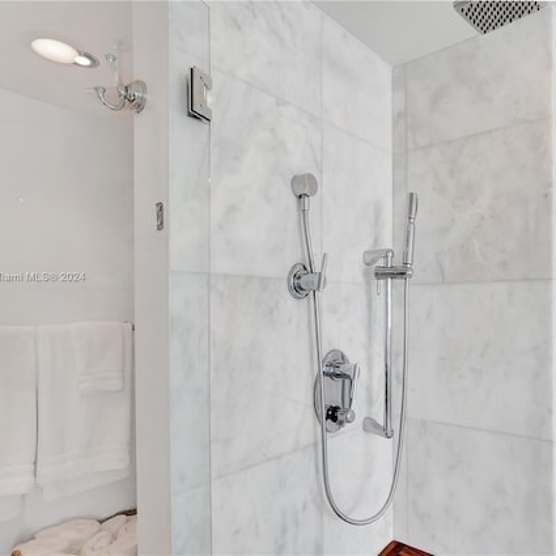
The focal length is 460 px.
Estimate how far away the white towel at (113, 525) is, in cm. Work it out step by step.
Endpoints: (100, 530), (127, 517)
Actual size ≈ 5.6 cm
Size in the image = √((127 − 100)² + (530 − 517)²) = 30 px
Distance from the camera = focal length × actual size / size in the image = 460 × 5.6 / 30 = 85.9 cm
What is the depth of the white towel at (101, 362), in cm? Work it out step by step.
Endpoints: (99, 322), (99, 393)
Actual size ≈ 13.7 cm
Size in the image = 393 − 322 = 71 px
Distance from the camera = focal length × actual size / size in the image = 460 × 13.7 / 71 = 88.8 cm
